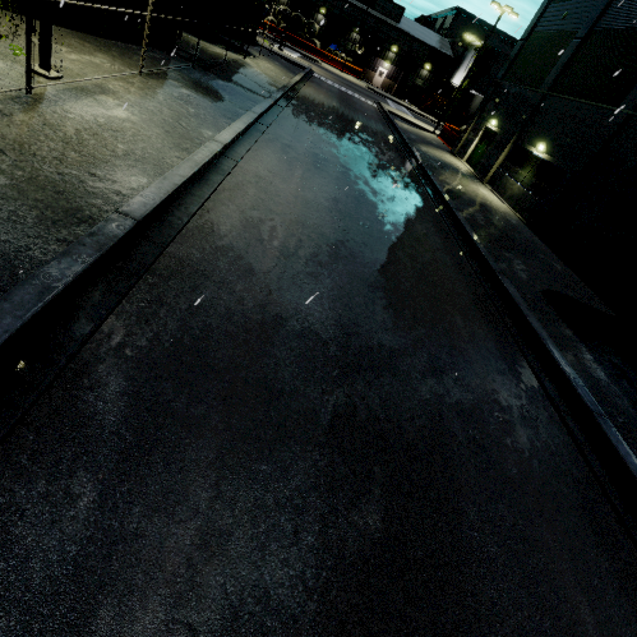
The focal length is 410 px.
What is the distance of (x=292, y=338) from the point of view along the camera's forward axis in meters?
5.24

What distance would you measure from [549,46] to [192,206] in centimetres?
2819

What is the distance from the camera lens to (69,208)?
18.7ft

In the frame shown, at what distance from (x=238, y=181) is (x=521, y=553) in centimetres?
804

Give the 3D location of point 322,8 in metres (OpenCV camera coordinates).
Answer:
(0.25, -45.83, 64.12)

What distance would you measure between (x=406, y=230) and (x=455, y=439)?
7502mm

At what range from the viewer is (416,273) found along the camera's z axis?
9.14 m

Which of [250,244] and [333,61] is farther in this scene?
[333,61]

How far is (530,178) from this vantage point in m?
22.3

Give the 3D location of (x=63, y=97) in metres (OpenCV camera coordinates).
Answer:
(-5.13, -4.41, 8.08)

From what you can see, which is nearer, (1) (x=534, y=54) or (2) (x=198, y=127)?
(2) (x=198, y=127)

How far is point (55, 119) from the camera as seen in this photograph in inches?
287

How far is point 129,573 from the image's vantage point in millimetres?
2431

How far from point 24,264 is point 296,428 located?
3587 millimetres

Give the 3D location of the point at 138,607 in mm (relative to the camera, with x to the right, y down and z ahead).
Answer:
(-1108, 1777, 2319)

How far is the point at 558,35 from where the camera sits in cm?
2558

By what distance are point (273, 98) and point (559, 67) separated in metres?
16.2

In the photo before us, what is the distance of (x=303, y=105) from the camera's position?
70.6ft

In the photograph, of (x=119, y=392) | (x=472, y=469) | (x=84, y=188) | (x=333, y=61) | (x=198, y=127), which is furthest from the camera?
(x=333, y=61)

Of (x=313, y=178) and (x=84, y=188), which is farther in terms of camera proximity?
(x=313, y=178)

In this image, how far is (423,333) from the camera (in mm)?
6986

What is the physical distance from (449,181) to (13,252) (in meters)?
21.8

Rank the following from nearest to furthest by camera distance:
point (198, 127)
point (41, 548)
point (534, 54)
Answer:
point (41, 548), point (198, 127), point (534, 54)
